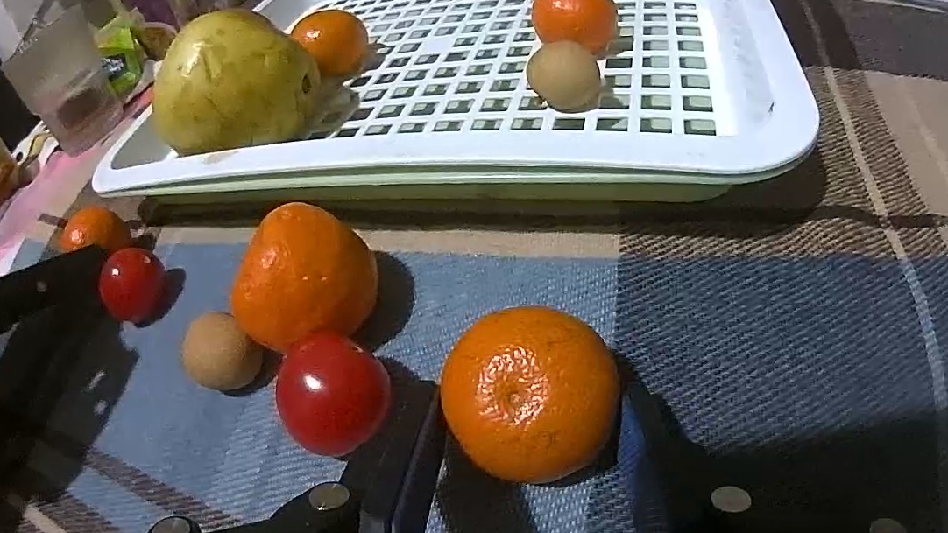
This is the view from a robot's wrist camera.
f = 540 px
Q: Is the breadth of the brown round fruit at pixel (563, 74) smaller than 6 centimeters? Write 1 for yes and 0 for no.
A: 1
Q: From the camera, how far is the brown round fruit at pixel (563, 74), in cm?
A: Roughly 18.5 centimeters.
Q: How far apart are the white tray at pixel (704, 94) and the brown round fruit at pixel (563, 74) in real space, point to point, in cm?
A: Around 5.6 centimeters.
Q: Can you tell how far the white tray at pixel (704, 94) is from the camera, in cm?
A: The white tray at pixel (704, 94) sits about 19.3 centimeters away.
